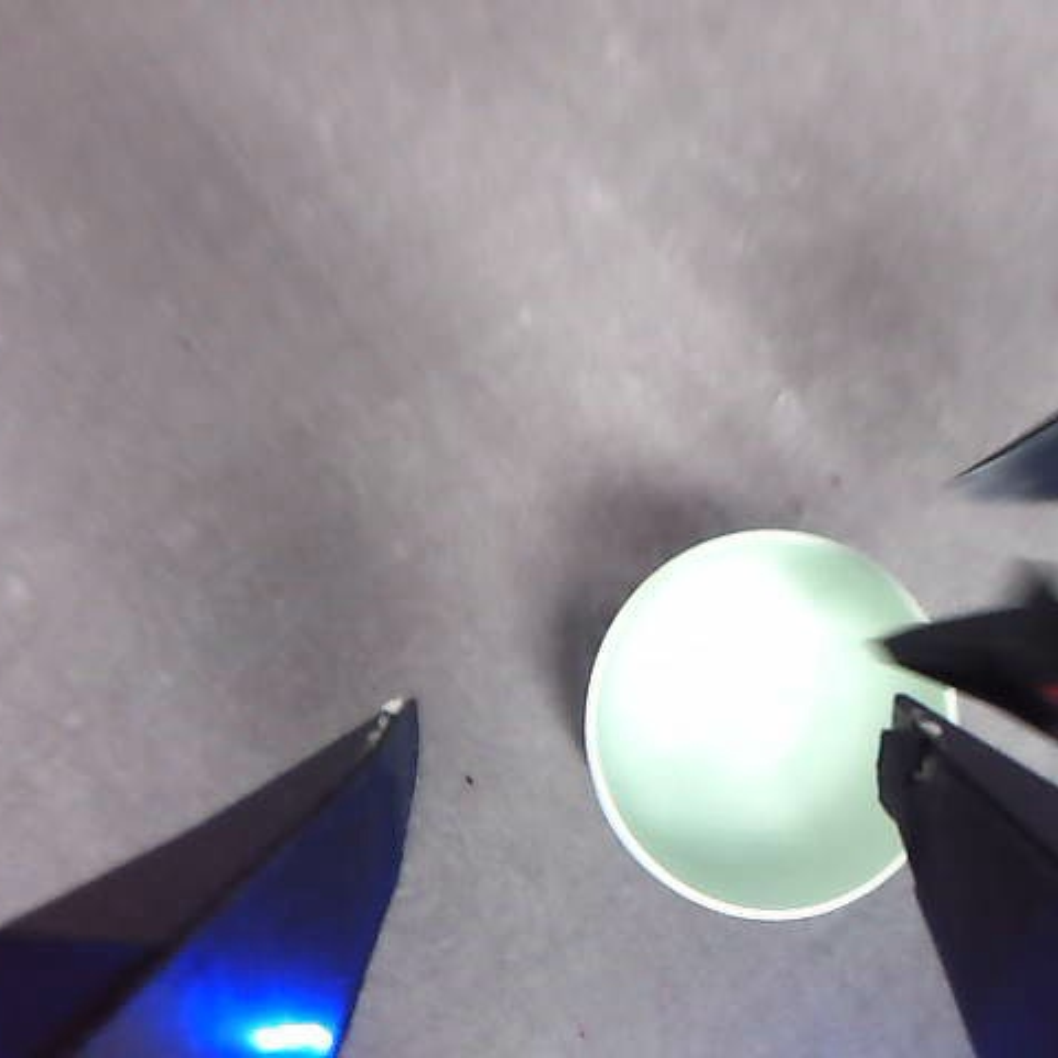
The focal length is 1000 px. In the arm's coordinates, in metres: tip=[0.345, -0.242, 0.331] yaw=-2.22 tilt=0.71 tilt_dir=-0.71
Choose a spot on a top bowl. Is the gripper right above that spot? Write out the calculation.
Top bowl: at (748, 730)
Going straight down, the gripper lands at: (617, 843)
Error right in the image ≈ 0.056 m
Error up in the image ≈ 0.047 m
Image right, in the arm's axes = (cos(yaw), sin(yaw)) = (cos(-2.22), sin(-2.22)) = (-0.605, -0.797)
Image up, in the arm's axes = (-sin(yaw), cos(yaw)) = (0.797, -0.605)
Move = error right · image right + error up · image up = 0.056 · (-0.605, -0.797) + 0.047 · (0.797, -0.605) = (0.004, -0.073) m
New position = tip + move = (0.345, -0.242) + (0.004, -0.073) = (0.349, -0.315) m
Distance to move = √(0.004² + (-0.073)²) = 0.073 m
Lined up (within 0.02 m)? 0.073 ≥ 0.02, so no
